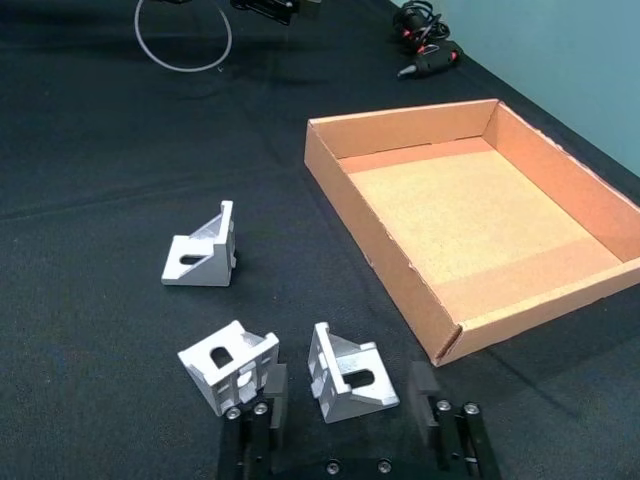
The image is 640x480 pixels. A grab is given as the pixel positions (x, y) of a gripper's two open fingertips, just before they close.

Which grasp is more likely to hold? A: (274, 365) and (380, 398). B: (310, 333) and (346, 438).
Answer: B

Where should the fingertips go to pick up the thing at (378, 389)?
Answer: [[307, 314], [377, 459]]

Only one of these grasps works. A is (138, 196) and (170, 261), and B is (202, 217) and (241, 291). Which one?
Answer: B

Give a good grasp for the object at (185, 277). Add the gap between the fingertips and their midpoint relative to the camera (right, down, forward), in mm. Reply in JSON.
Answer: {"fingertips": [[163, 252], [271, 256]], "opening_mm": 65, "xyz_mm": [-62, 8, 242]}

